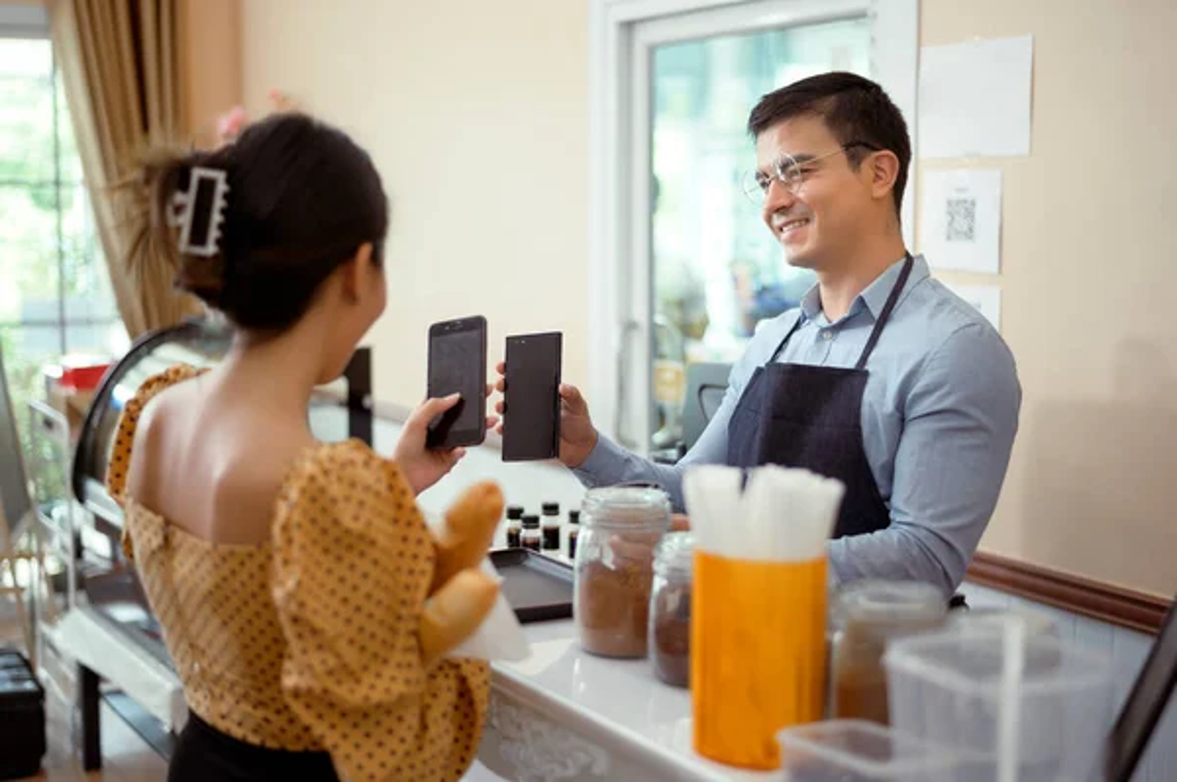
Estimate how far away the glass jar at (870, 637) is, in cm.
149.9
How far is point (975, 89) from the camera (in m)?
3.121
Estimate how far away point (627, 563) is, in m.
1.868
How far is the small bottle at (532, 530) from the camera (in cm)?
251.1
